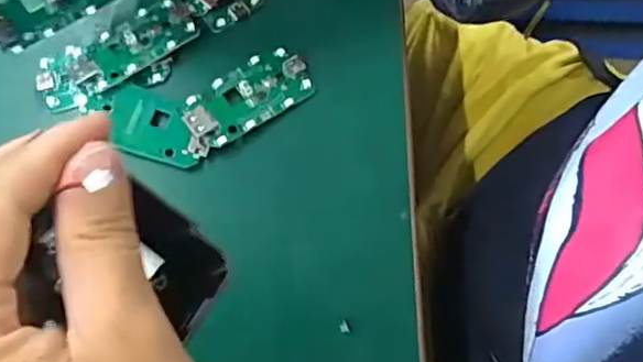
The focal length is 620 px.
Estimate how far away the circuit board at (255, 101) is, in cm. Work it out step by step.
Edge pixels: (189, 134), (306, 63)
Actual size ≈ 6.5 cm
Size in the image = √((306 - 189)² + (134 - 63)²) = 137 px
Distance = focal length × actual size / size in the image = 620 × 6.5 / 137 = 29.4 cm
